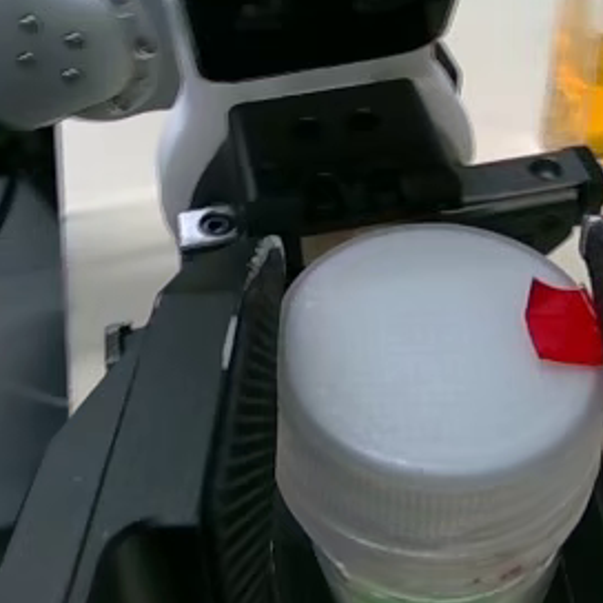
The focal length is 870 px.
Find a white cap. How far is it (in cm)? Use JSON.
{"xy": [437, 451], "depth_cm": 8.9}
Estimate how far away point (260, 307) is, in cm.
8.2
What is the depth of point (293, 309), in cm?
10.5
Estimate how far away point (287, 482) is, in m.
0.100
